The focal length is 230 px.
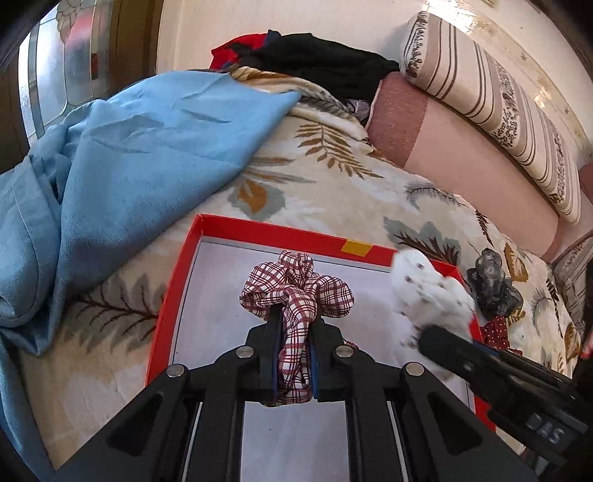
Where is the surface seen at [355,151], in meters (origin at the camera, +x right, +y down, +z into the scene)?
(0.109, -0.174, 0.372)

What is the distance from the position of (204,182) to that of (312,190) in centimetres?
12.4

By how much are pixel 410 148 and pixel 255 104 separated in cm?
33.4

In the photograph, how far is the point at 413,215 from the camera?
0.297 meters

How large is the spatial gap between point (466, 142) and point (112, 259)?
0.623 metres

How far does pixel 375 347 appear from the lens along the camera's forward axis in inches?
5.99

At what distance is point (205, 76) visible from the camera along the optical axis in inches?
13.64

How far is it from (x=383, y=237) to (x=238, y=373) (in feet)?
0.729

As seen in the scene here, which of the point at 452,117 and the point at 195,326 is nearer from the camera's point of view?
the point at 195,326

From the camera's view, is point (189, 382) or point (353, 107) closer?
point (189, 382)

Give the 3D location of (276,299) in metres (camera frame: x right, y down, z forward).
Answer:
(-0.009, 0.024, 0.106)

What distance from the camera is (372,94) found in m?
0.439

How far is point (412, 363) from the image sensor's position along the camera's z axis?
0.219 feet

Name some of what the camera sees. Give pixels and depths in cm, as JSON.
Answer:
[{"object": "red plaid fabric scrunchie", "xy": [297, 293], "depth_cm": 10.1}, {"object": "crumpled blue cloth", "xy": [122, 163], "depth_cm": 16.8}]

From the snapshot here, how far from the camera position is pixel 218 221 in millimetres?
158

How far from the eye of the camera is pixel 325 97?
403mm

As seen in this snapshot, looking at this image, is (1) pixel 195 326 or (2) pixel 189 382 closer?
(2) pixel 189 382

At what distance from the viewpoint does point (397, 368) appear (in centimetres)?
7.0
